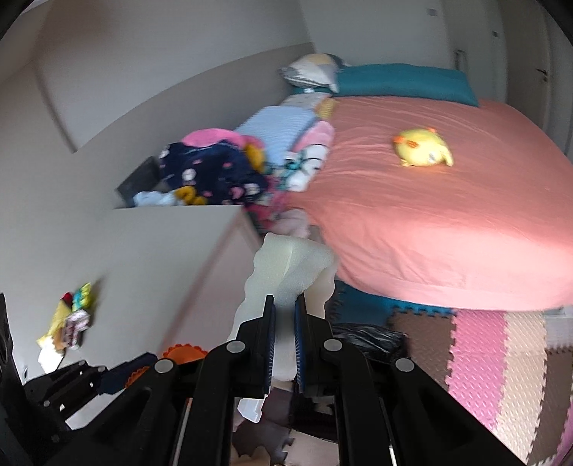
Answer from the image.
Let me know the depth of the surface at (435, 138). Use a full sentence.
Along the camera's viewing axis, the surface at (435, 138) is 67 centimetres out.
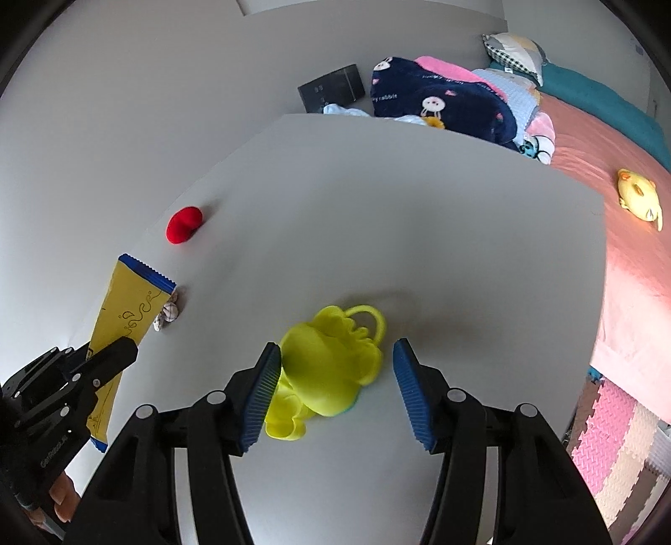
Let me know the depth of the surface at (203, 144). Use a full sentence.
Along the camera's viewing axis, the surface at (203, 144) is 32 centimetres out.
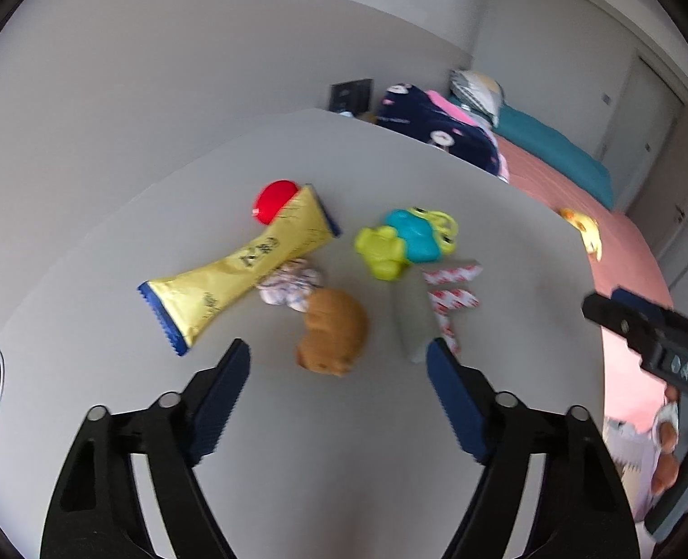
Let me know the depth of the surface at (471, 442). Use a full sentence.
Along the camera's viewing axis, the surface at (471, 442) is 6 centimetres out.
